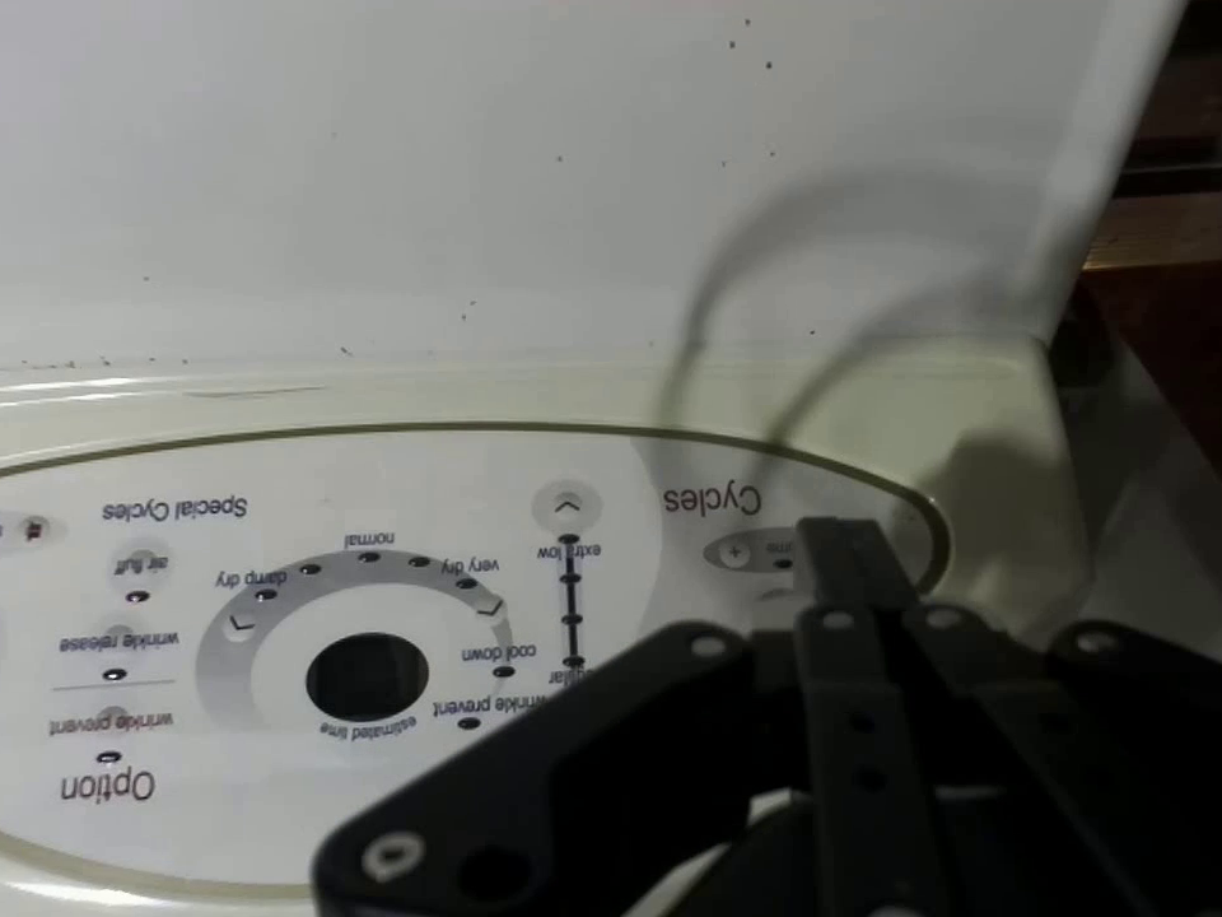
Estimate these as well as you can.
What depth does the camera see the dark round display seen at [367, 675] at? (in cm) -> The camera is 27.2 cm from the dark round display seen at [367, 675].
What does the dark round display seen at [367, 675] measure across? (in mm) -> About 35 mm.
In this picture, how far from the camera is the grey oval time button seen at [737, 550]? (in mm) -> 293 mm, roughly.
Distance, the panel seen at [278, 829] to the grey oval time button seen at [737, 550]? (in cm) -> Close to 15.3 cm.
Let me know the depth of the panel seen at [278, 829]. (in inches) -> Close to 10.2 in.
